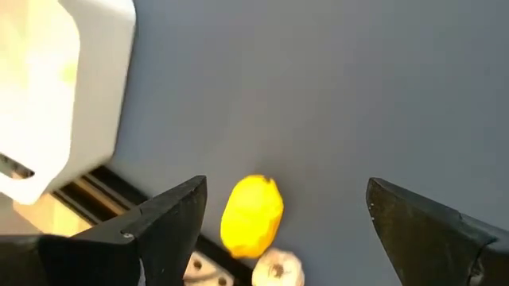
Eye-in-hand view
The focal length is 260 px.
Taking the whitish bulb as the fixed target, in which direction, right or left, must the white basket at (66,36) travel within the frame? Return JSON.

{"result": "right"}

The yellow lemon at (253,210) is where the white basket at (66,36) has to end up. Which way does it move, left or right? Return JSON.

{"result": "right"}

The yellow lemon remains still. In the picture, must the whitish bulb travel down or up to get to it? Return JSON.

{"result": "up"}

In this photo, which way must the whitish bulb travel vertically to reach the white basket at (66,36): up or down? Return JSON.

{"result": "up"}

